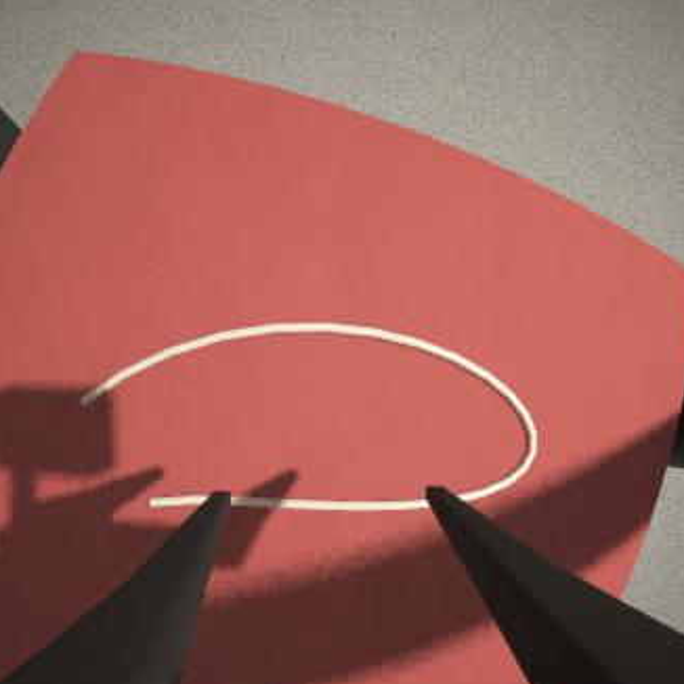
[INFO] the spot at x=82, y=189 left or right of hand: Left.
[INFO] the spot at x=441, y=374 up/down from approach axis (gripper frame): Up: 0.022 m.
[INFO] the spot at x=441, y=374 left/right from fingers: Right: 0.074 m.
